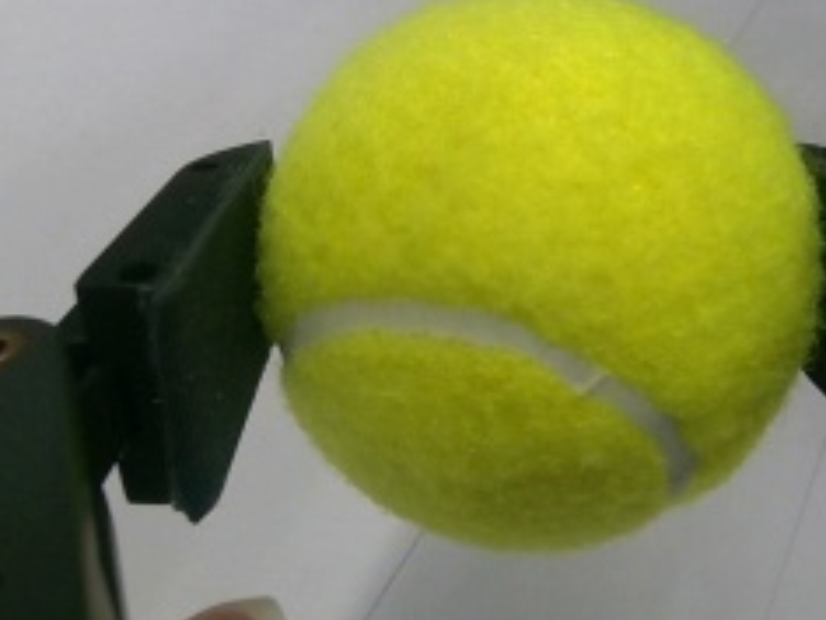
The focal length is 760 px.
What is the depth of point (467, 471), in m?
0.067
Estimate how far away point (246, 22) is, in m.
0.291
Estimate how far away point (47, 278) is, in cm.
21.9
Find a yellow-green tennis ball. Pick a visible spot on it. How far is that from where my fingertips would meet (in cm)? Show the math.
Where the fingertips would meet: at (513, 230), depth ≈ 10.8 cm
Yellow-green tennis ball: at (537, 260), depth ≈ 5.9 cm
Ahead = object depth − fingertip depth = 5.9 − 10.8 = -4.9 cm
Right of the fingertips ≈ 0.0 cm
Down from the fingertips ≈ 0.4 cm
Straight-line distance = √(ahead² + right² + down²) = √((-4.9)² + 0.0² + 0.4²) = 4.9 cm
